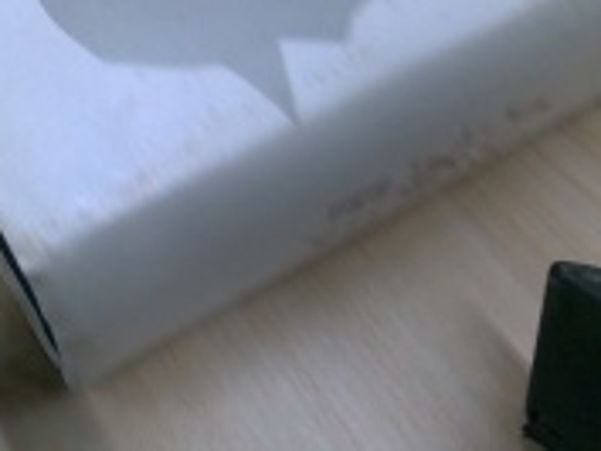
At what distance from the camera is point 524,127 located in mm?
114

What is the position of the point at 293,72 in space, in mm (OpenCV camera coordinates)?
(-1, -16, 81)

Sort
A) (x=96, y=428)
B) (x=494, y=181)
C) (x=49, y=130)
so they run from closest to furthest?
(x=49, y=130) < (x=96, y=428) < (x=494, y=181)

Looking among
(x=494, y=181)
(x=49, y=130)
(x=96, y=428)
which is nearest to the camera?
(x=49, y=130)

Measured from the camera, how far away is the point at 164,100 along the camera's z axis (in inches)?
2.99

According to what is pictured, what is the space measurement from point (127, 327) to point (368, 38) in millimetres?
42

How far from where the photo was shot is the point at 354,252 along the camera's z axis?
0.12 metres

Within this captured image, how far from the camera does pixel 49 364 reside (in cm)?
10.0

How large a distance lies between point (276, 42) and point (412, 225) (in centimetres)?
4.8

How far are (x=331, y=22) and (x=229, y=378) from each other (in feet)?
0.16

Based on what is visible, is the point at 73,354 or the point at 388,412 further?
the point at 388,412

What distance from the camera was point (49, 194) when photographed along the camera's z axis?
2.70 inches

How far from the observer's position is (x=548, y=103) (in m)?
0.11

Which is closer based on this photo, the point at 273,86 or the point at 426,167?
the point at 273,86

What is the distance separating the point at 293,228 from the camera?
0.298ft

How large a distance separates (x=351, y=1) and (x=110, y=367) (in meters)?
0.05

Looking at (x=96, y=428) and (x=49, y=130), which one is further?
(x=96, y=428)

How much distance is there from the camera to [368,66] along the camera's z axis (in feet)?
0.27

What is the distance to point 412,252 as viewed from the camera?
0.12 m

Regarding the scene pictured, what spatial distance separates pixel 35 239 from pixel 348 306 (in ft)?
0.18

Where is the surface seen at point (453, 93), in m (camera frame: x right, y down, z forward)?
(0.017, -0.015, 0.092)

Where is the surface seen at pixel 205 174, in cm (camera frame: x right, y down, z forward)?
(-1.0, -0.5, 7.5)

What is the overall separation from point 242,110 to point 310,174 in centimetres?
1.1
